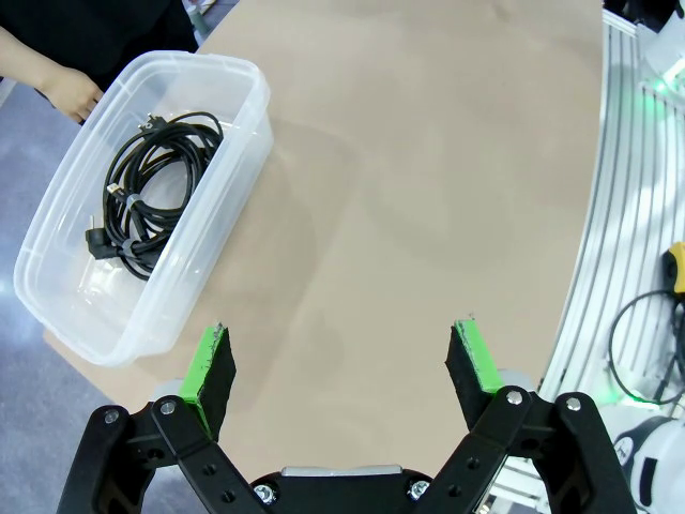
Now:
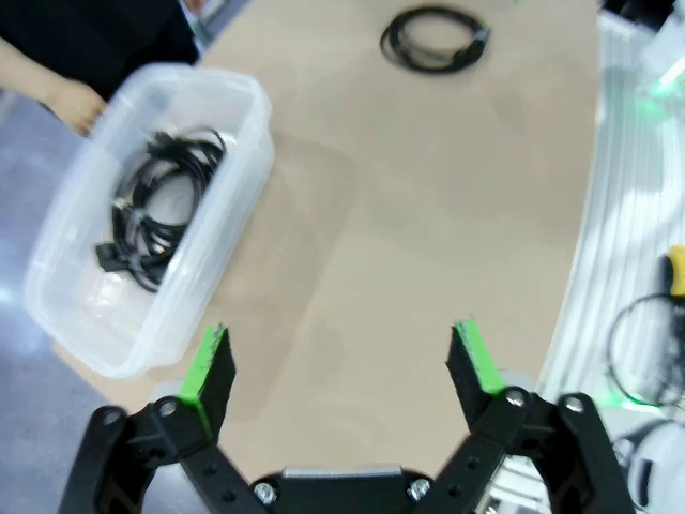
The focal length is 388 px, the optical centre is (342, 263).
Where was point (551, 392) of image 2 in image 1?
[551, 389]
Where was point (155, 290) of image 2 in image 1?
[147, 277]
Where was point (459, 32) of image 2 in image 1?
[462, 23]
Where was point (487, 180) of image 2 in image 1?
[490, 170]
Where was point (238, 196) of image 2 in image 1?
[234, 181]
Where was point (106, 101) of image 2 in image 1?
[102, 89]
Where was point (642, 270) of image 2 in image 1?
[645, 267]
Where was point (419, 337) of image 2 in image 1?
[418, 330]
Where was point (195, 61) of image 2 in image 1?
[194, 50]
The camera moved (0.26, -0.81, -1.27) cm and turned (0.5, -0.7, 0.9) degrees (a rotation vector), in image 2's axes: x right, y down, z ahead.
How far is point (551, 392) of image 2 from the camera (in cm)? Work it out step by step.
Match in image 1: (551, 389)
Lens distortion: too large to triangulate
Depth by eye ≈ 48.7 cm
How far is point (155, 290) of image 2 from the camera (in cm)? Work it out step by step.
Match in image 1: (147, 277)
Lens distortion: too large to triangulate
Depth by eye ≈ 42.3 cm
